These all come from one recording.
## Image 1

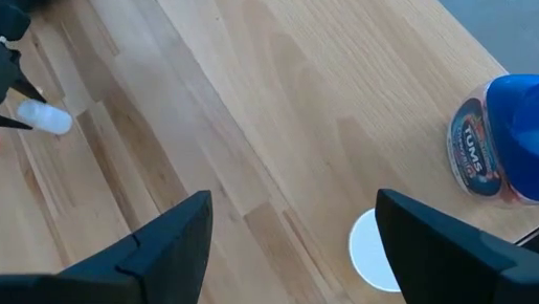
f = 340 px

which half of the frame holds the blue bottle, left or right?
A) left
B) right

B

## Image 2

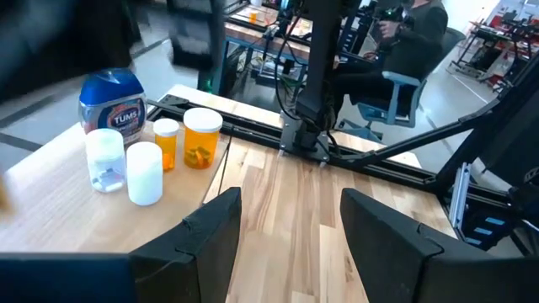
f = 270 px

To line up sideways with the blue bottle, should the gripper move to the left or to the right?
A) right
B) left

B

